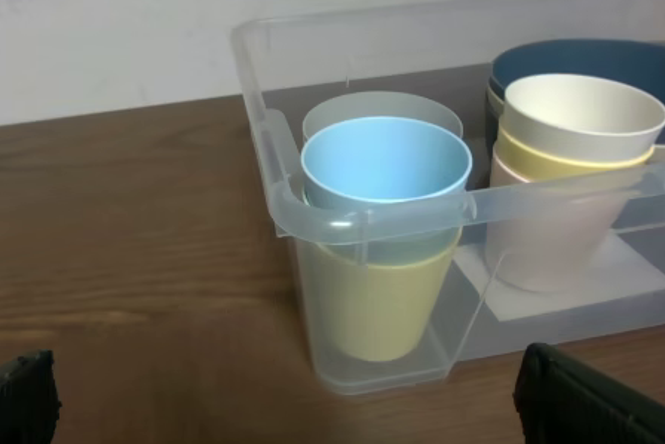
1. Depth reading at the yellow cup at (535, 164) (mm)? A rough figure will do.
255 mm.
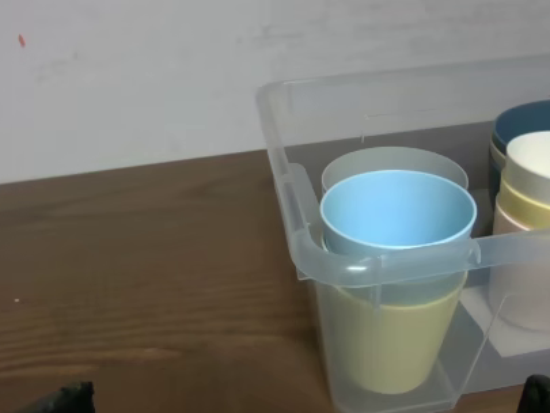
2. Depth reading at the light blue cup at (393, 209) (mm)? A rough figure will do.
257 mm.
